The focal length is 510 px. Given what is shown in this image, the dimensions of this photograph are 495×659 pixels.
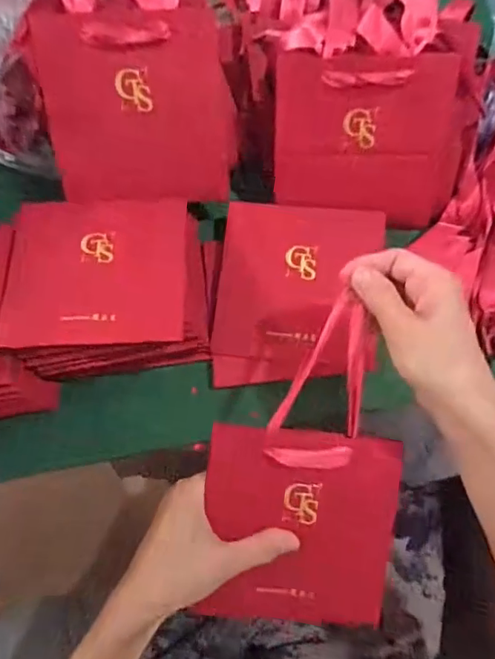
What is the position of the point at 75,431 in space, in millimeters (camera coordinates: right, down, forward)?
(-168, 103, 494)

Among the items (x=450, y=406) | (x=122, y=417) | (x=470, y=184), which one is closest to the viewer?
(x=450, y=406)

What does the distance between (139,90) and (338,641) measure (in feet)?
1.787

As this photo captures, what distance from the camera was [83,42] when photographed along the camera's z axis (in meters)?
0.406

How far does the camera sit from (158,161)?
44.8cm

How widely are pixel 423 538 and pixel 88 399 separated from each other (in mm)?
368

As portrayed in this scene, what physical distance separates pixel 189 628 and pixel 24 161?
470mm

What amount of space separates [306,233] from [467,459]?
0.238 m

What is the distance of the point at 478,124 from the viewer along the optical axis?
0.457 meters

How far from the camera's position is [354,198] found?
1.535 ft

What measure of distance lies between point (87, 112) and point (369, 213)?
248 millimetres

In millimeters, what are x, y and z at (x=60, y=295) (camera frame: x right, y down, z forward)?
(-149, -25, 413)

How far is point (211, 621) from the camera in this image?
0.454 meters

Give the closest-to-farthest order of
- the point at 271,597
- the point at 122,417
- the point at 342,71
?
the point at 271,597
the point at 342,71
the point at 122,417

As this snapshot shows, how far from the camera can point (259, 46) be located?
0.495 m

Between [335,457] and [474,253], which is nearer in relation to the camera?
[335,457]

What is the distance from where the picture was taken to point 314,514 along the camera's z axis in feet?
1.170

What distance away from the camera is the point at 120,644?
12.52 inches

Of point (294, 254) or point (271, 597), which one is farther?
point (294, 254)

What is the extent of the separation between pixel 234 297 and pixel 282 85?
17.2 cm

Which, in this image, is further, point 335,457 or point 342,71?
point 342,71

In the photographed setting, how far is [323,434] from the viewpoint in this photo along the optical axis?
35.6 cm

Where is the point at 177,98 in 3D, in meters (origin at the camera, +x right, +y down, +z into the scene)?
(-0.056, -0.184, 0.437)
